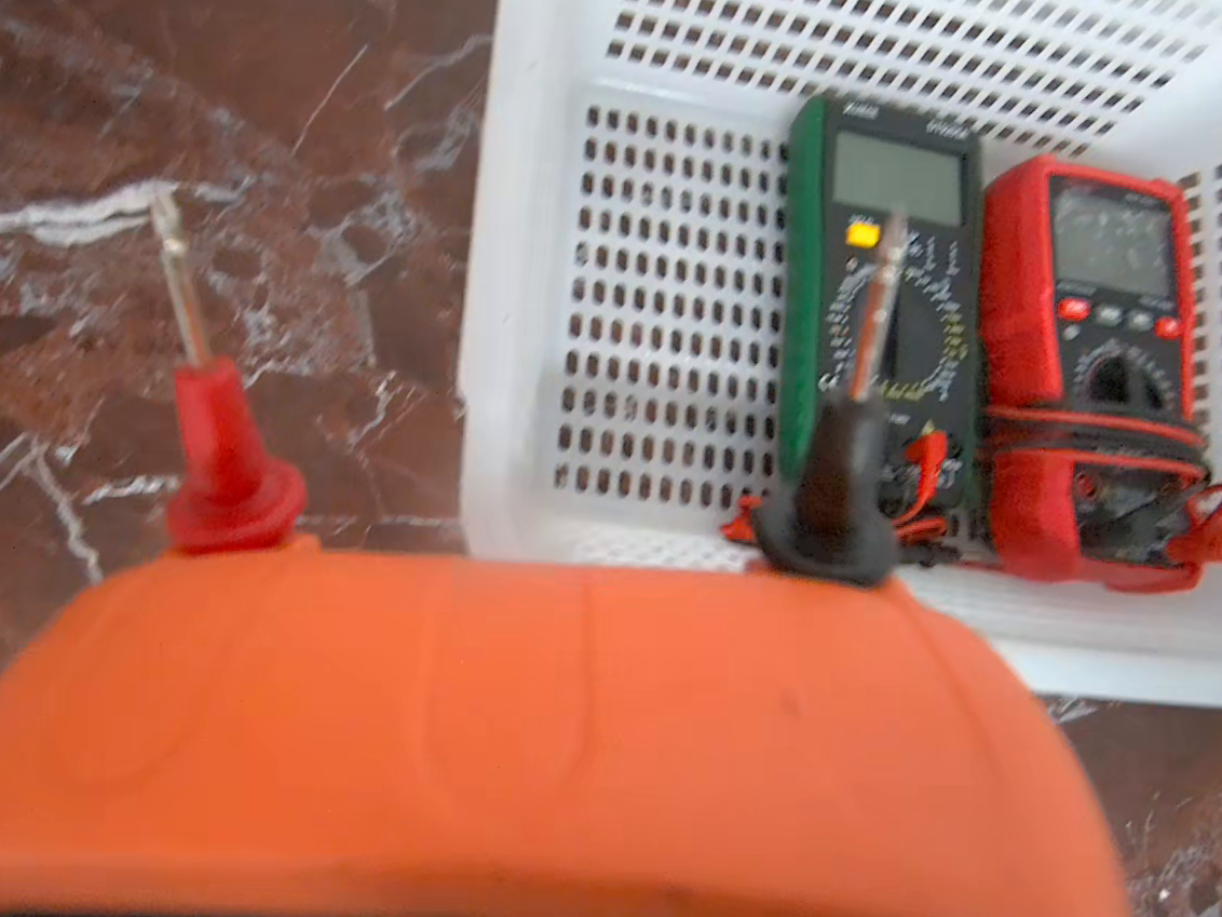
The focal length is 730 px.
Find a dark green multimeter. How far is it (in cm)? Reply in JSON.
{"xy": [877, 158], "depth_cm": 32.9}
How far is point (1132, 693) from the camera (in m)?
0.235
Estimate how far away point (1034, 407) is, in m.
0.303
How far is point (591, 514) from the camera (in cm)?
31.5
